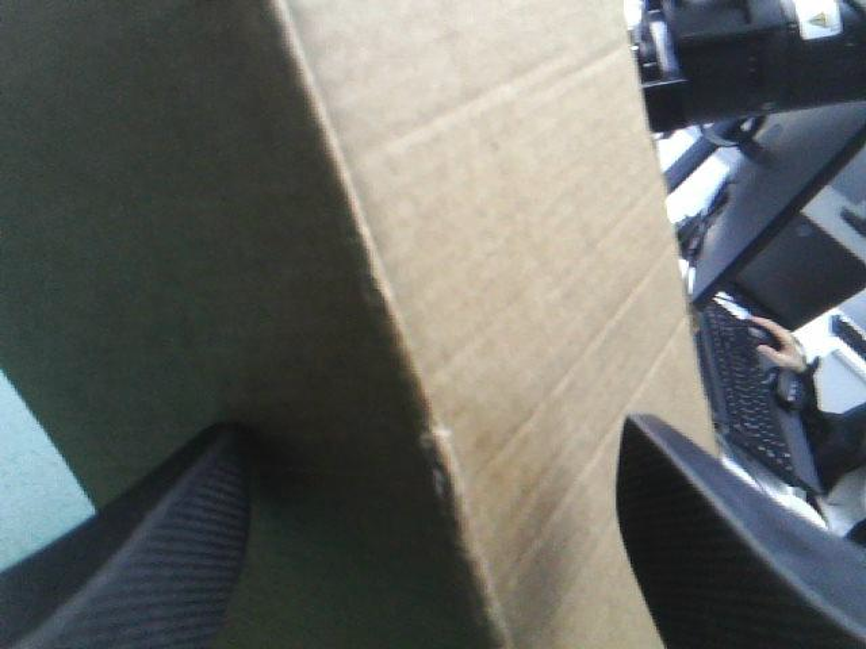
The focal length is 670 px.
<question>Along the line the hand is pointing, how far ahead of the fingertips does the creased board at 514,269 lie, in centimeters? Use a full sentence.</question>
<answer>Looking down the gripper's axis, the fingertips are behind the creased board at 514,269 by 1.4 centimeters.</answer>
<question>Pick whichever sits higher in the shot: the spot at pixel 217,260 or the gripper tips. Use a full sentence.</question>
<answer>In the shot, the spot at pixel 217,260 appears higher than the gripper tips.</answer>
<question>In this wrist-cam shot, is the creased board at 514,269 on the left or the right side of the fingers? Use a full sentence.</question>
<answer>The side of the gripper that the creased board at 514,269 is on is the right.</answer>
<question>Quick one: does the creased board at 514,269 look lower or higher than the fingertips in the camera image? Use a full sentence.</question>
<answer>The creased board at 514,269 is higher in the camera image.</answer>
